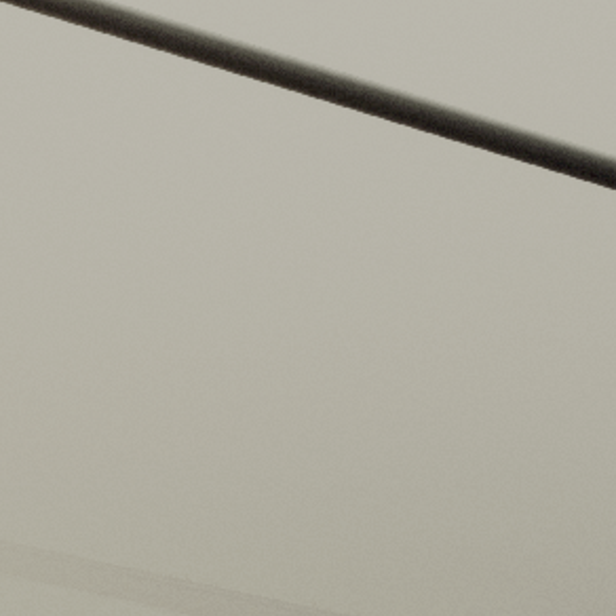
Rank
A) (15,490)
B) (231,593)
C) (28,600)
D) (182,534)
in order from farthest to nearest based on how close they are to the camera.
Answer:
1. (15,490)
2. (182,534)
3. (231,593)
4. (28,600)

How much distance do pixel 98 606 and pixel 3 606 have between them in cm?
496

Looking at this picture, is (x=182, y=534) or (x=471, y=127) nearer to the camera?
(x=471, y=127)

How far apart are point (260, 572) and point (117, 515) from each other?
20195 mm

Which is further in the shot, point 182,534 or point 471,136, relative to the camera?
point 182,534

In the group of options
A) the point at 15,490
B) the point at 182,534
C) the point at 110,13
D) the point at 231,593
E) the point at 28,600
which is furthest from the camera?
the point at 15,490

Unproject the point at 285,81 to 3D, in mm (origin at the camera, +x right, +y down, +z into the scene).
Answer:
(-36, -493, 1488)

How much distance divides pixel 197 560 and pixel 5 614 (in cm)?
2484
